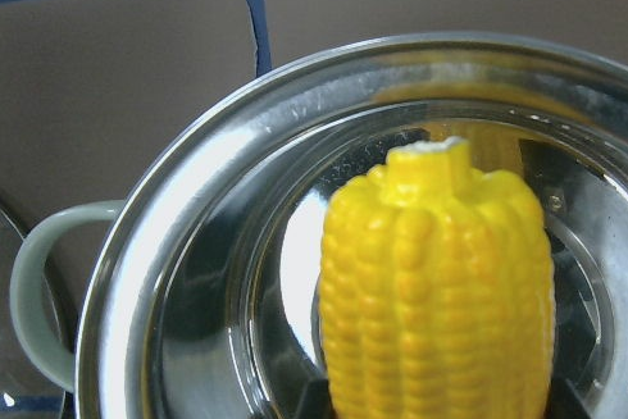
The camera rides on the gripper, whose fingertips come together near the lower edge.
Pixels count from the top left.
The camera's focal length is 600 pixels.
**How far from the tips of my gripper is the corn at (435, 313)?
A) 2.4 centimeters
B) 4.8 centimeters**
B

